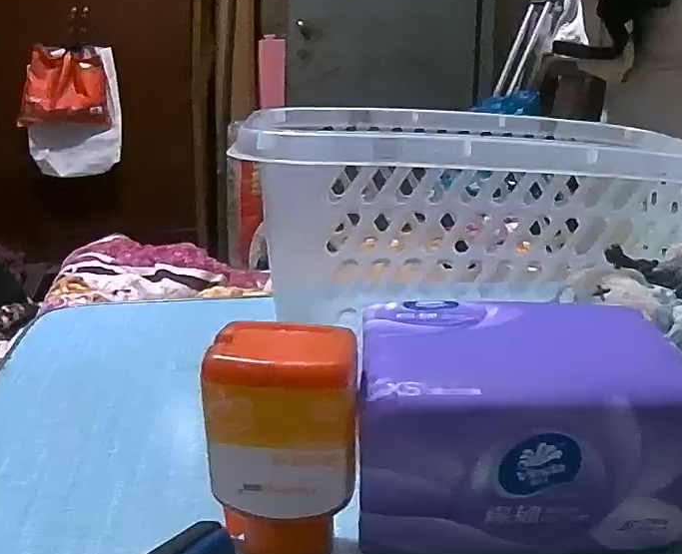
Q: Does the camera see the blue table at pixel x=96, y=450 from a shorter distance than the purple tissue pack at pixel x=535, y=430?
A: nope
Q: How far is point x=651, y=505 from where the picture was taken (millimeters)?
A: Roughly 225 mm.
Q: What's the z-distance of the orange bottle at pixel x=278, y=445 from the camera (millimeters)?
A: Roughly 223 mm.
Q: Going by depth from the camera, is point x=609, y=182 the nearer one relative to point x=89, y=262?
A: yep
